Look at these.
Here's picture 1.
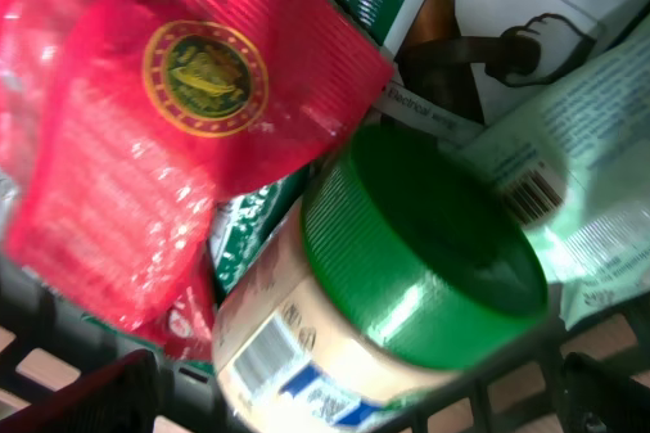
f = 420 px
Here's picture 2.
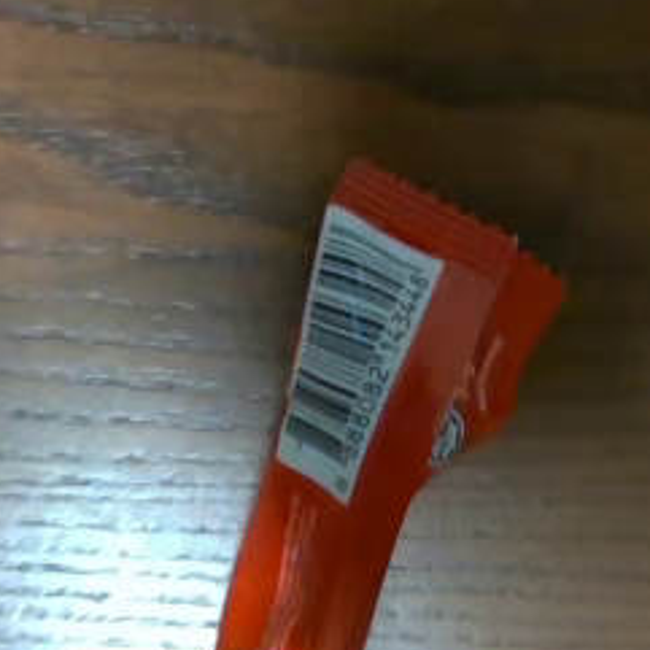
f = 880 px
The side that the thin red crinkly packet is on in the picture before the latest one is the left.
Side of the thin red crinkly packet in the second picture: right.
